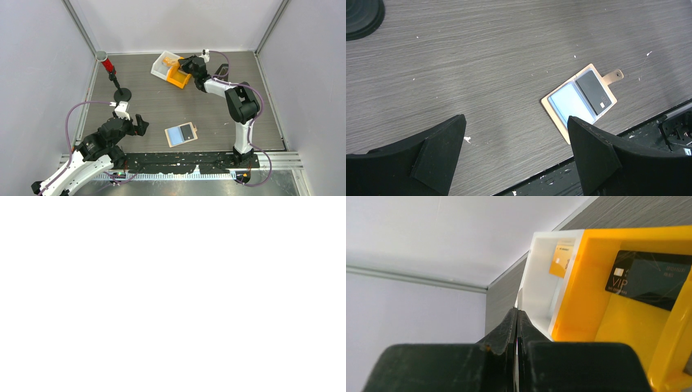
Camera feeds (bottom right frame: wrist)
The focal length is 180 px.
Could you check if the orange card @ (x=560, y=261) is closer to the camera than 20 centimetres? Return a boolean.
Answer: False
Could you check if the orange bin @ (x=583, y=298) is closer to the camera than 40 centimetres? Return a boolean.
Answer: True
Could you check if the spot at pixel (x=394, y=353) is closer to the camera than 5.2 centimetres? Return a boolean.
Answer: True
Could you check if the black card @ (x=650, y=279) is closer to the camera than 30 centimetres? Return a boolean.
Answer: True
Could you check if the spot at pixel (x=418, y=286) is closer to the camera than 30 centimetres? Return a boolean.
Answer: False
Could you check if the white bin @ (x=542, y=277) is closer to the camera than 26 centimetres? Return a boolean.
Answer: False
